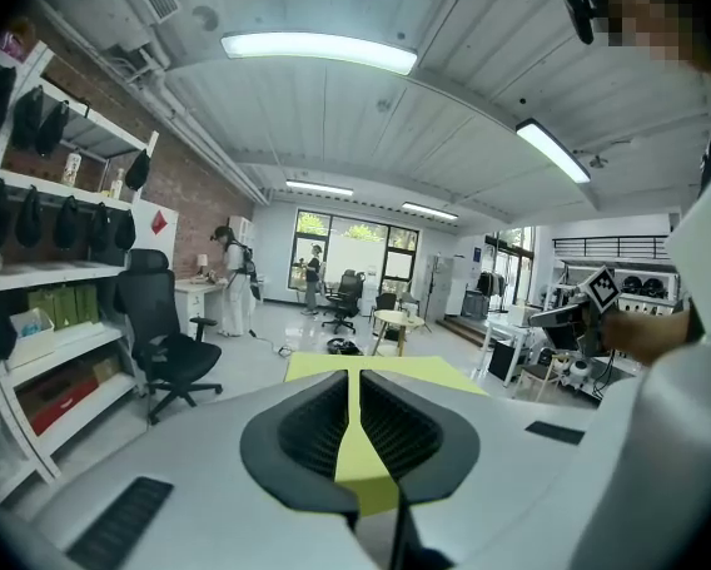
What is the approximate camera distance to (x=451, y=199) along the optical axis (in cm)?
310.1

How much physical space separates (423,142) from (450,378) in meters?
2.50

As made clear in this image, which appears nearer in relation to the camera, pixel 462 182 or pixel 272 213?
pixel 462 182

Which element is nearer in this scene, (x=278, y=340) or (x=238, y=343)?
(x=238, y=343)

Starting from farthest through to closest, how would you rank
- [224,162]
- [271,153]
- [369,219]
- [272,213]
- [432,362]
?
[369,219] > [272,213] > [271,153] > [224,162] > [432,362]

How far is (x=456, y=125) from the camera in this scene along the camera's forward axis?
1.50 m

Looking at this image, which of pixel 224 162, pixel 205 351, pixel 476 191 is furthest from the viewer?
pixel 476 191

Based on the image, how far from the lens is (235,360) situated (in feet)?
5.91

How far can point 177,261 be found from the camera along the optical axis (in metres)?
1.89

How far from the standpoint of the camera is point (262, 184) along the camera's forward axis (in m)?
3.75

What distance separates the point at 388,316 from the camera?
2151 mm

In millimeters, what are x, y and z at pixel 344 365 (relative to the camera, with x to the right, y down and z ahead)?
(-47, 364, 818)

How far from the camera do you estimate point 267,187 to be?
3919 mm

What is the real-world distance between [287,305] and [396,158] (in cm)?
394.8

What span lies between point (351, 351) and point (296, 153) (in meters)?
3.02

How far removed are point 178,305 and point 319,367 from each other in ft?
6.58

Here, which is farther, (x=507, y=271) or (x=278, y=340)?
(x=507, y=271)

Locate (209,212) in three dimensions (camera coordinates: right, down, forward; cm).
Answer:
(-232.2, -115.8, 242.1)

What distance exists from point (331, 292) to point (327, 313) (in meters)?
0.53

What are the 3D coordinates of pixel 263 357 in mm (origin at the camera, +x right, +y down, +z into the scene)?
(-1080, 866, 2013)

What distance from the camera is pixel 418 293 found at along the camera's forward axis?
16.466ft

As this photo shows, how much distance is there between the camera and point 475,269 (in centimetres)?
534.4

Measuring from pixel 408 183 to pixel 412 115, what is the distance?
1.42 meters
